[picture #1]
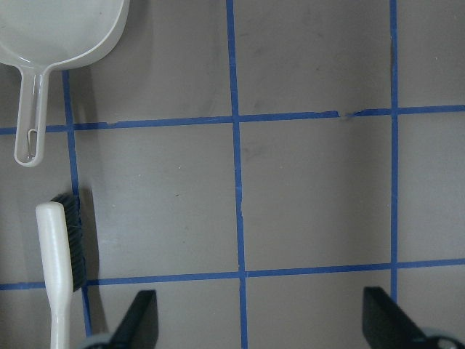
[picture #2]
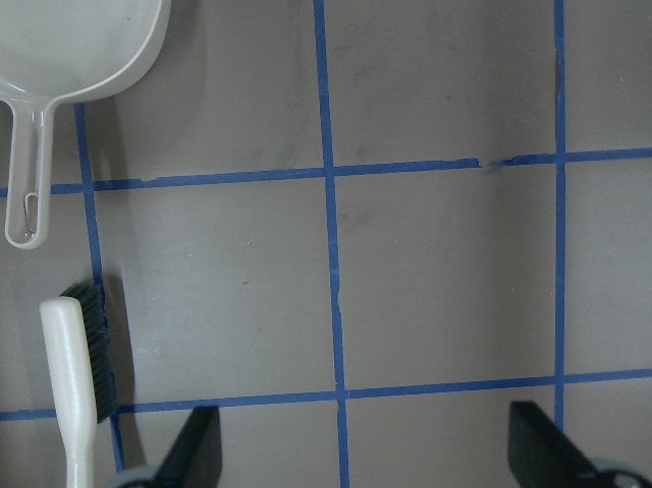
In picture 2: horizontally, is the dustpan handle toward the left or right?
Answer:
left
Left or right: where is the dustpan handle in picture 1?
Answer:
left
